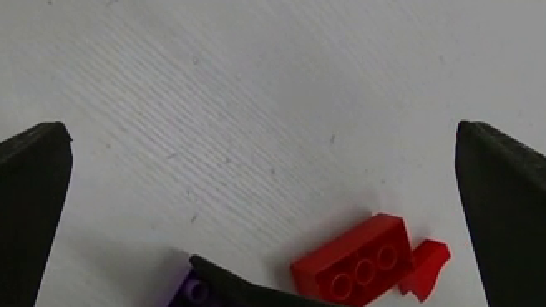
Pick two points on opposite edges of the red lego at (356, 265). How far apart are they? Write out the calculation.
Physical span ≈ 3.6 cm
Edge pixels: (339, 236), (374, 297)
Apparent span = √((374 - 339)² + (297 - 236)²) = 70 px
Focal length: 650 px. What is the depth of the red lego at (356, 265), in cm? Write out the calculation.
Depth = focal length × physical span / apparent span = 650 × 3.6 / 70 = 33.4 cm
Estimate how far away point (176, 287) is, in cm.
28.0
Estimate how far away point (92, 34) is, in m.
0.279
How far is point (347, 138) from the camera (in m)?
0.353
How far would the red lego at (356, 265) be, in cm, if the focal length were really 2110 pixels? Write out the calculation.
Depth = focal length × physical span / apparent span = 2110 × 3.6 / 70 = 108.5 cm
